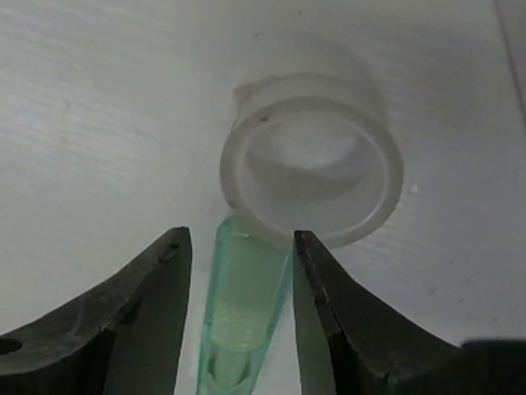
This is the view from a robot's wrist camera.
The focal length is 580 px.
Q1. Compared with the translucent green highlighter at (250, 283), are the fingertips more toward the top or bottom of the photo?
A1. Top

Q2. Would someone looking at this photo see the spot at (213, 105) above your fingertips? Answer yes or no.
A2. Yes

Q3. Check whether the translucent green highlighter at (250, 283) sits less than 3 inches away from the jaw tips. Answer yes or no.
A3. Yes

